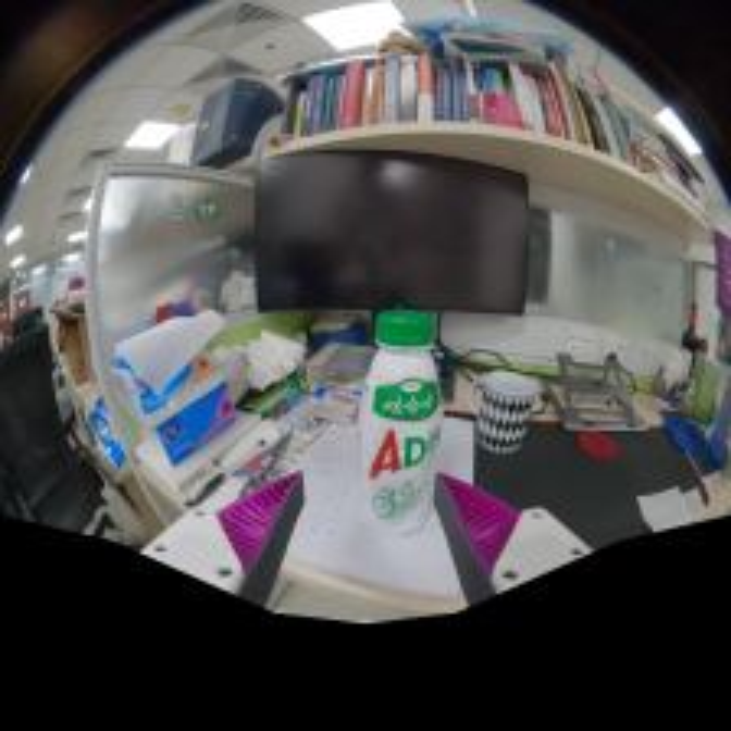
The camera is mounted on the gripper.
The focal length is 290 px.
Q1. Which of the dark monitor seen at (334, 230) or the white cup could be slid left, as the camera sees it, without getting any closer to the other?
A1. The dark monitor

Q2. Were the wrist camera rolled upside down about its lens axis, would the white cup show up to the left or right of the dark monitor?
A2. Left

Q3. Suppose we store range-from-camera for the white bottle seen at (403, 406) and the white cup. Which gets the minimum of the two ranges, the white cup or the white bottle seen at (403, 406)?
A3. The white bottle

